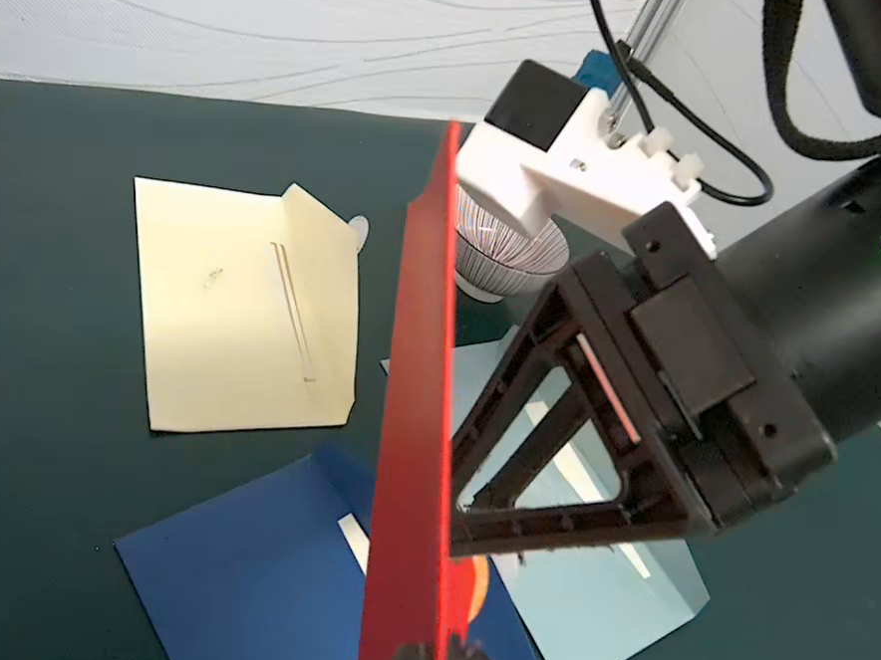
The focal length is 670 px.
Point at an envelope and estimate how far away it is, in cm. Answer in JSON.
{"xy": [246, 261], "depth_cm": 47.6}
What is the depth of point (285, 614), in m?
0.310
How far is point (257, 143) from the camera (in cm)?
59.2
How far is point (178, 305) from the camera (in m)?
0.420
